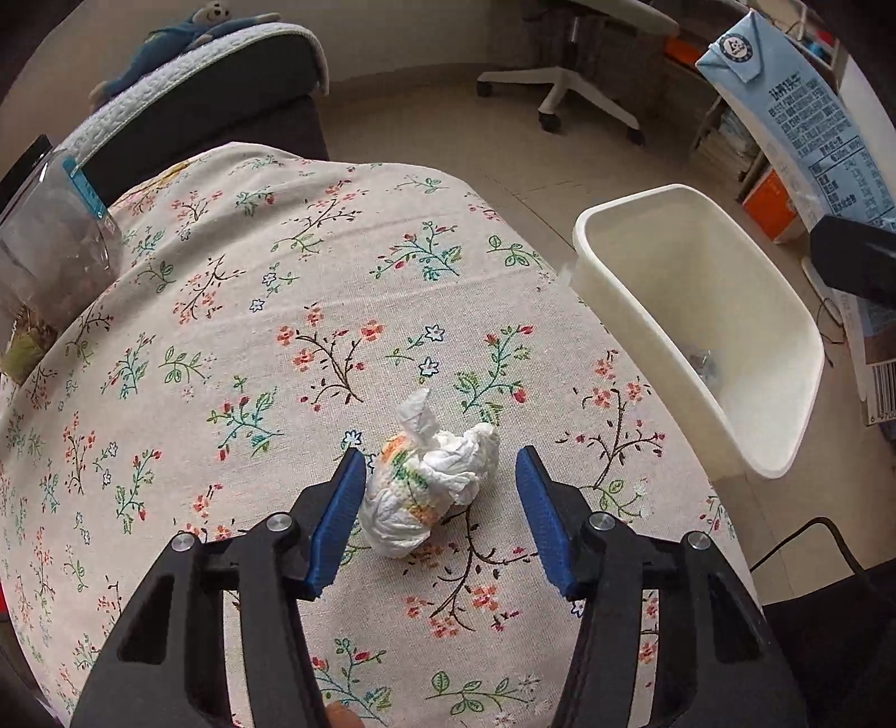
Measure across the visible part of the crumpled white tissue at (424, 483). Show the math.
Actual span: about 3.5 cm
Endpoints: (377, 457), (466, 507)
Span in the image = sqrt((466 - 377)^2 + (507 - 457)^2) = 102 px
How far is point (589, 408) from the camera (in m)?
0.143
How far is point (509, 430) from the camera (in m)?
0.140
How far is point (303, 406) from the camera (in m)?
0.143
